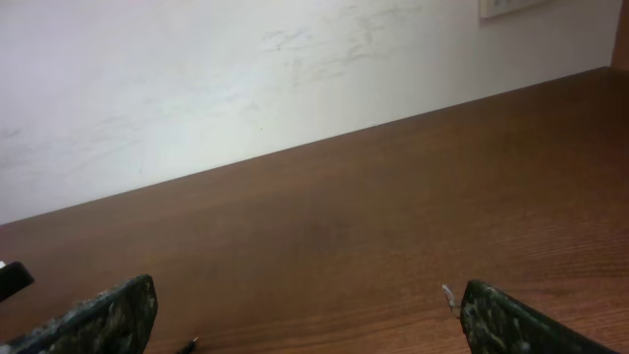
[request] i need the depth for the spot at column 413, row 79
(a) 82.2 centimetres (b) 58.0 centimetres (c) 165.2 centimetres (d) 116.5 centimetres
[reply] (b)
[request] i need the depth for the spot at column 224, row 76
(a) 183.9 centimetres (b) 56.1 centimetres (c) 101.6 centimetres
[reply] (b)
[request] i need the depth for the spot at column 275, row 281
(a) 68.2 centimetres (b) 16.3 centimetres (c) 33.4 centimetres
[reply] (c)
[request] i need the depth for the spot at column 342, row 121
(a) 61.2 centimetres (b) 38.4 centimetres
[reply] (a)
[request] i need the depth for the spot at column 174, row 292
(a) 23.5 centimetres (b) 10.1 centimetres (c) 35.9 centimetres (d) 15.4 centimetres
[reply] (c)
